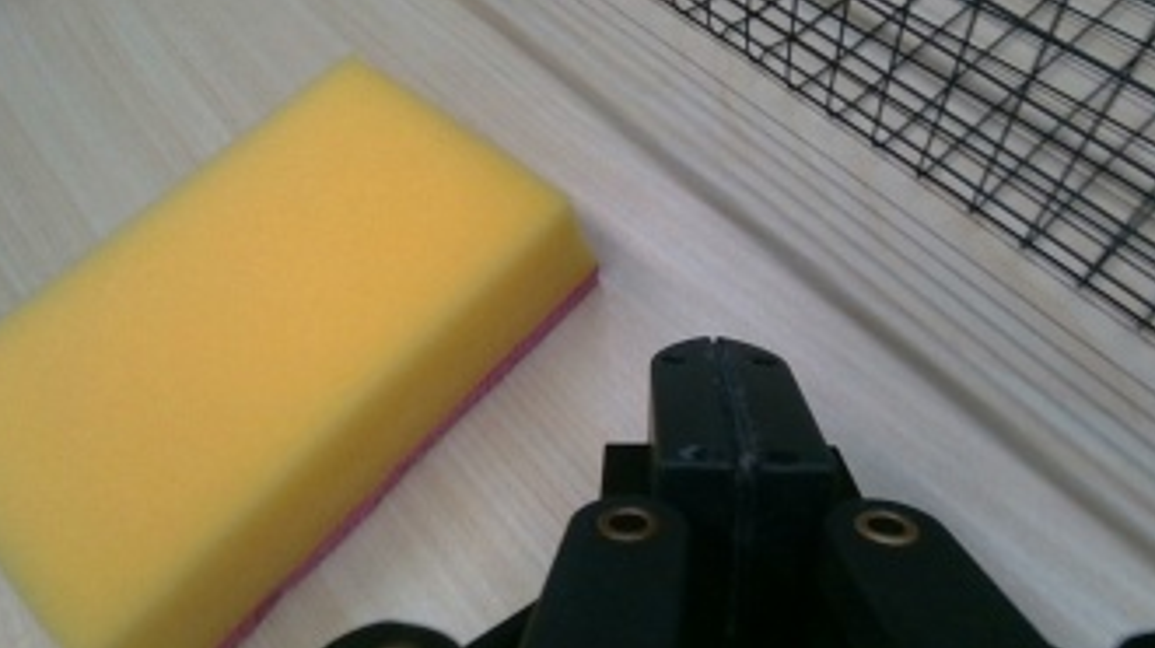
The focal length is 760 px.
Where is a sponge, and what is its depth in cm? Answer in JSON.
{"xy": [159, 436], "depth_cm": 12.4}
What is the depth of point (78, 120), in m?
0.210
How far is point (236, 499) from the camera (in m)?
0.119
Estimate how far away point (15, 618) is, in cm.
14.8
